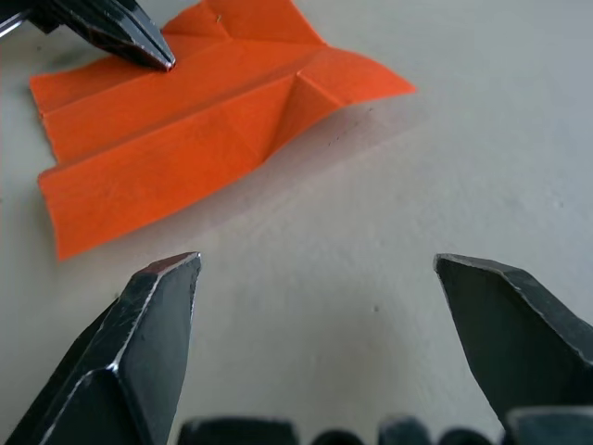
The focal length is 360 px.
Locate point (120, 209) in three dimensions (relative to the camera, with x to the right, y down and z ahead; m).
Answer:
(-0.068, -0.004, 0.141)

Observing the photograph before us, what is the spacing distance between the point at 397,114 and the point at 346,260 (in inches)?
2.91

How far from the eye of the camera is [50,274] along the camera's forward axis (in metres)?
0.135

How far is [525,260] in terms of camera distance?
0.129 metres

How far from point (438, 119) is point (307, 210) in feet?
0.240

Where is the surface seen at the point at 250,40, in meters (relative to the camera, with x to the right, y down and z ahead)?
(-0.025, -0.101, 0.202)

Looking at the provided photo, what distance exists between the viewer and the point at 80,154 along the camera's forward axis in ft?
0.529

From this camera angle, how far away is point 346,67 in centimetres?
17.0

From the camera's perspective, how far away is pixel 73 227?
0.445 feet

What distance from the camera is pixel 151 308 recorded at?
7.0 centimetres

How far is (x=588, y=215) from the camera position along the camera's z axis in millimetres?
134

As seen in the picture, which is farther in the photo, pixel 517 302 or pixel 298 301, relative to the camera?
pixel 298 301

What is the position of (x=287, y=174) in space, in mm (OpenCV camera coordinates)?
(-4, -19, 155)

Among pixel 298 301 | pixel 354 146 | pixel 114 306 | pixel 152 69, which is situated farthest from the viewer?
pixel 152 69

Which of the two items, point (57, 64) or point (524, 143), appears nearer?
point (524, 143)

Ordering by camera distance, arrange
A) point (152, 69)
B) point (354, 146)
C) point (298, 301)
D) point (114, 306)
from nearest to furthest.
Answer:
1. point (114, 306)
2. point (298, 301)
3. point (354, 146)
4. point (152, 69)

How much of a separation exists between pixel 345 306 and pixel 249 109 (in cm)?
9.6

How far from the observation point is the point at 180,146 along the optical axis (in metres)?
0.155

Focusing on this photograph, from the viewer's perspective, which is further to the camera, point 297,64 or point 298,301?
point 297,64

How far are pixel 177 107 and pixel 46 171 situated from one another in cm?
6.4

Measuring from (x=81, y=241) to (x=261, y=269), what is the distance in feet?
0.222

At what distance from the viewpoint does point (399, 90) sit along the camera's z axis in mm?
167

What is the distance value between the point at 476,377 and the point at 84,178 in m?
0.152
